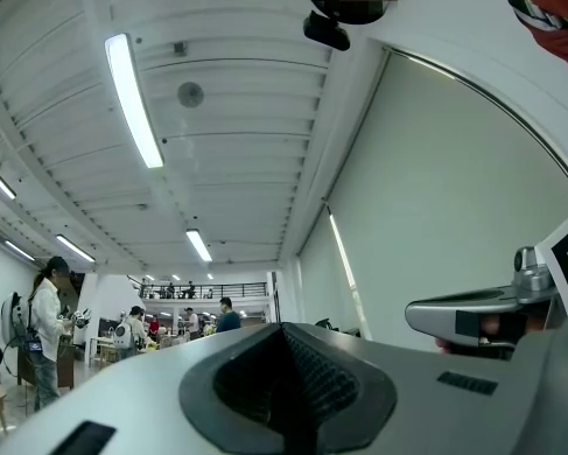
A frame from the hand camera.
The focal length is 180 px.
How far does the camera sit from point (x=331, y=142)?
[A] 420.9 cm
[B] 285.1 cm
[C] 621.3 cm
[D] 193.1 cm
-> [D]
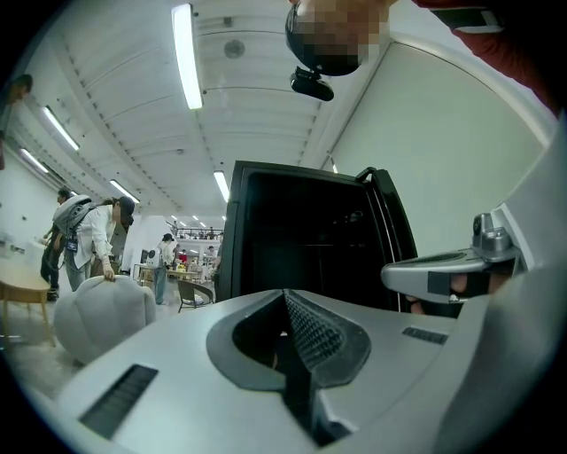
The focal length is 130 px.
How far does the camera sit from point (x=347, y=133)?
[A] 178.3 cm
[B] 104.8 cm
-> [A]
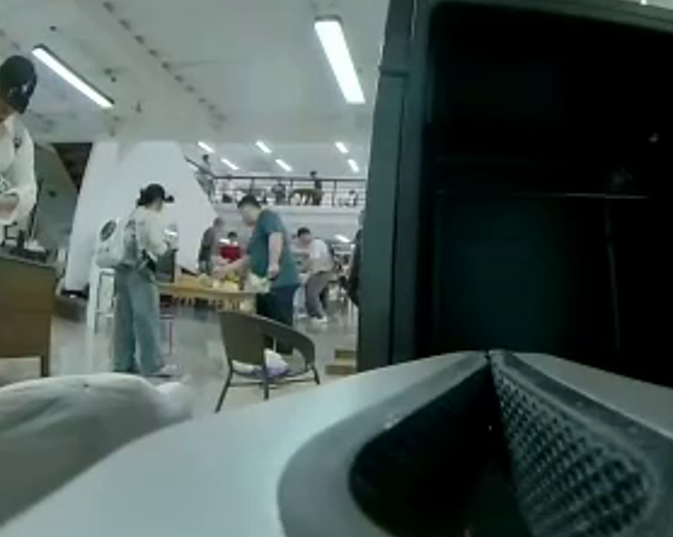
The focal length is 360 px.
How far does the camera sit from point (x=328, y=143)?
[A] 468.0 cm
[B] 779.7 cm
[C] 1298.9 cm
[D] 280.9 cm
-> [A]
